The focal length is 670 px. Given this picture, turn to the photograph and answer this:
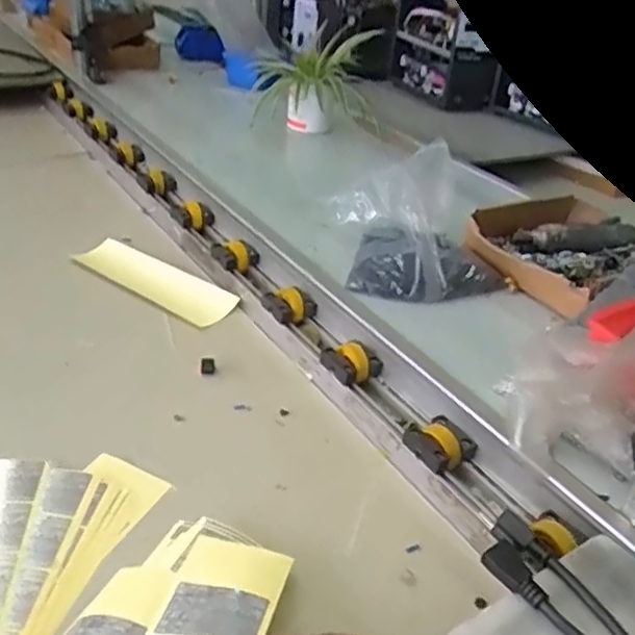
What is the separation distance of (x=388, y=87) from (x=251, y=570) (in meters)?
1.703

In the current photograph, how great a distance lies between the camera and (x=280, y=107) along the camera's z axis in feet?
4.653

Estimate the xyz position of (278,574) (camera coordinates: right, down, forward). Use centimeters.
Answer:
(-3.2, 20.8, 54.3)

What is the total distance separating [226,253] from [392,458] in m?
0.415

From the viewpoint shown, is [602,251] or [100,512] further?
[602,251]

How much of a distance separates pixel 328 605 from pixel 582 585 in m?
0.200

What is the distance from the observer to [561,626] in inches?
18.70

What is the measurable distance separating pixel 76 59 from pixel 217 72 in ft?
1.163

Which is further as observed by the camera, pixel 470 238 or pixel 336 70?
pixel 336 70

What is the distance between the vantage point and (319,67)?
1341 mm

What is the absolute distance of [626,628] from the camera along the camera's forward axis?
1.579ft

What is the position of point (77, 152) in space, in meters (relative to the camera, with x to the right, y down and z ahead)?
(-0.517, -0.356, 1.442)

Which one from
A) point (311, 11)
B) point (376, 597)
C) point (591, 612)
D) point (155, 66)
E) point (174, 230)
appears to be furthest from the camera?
point (311, 11)

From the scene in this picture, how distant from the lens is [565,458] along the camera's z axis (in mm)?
624

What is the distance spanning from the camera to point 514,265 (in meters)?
0.901

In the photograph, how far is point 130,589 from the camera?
21.21 inches

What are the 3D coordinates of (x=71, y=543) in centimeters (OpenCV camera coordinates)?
(-21.4, 19.7, 58.1)

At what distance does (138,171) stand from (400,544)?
874 millimetres

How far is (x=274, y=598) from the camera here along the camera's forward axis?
1.700 ft

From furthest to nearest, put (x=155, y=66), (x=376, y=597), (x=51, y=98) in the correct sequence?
1. (x=155, y=66)
2. (x=51, y=98)
3. (x=376, y=597)

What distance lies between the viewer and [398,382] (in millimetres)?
780

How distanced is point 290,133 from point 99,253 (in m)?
0.571
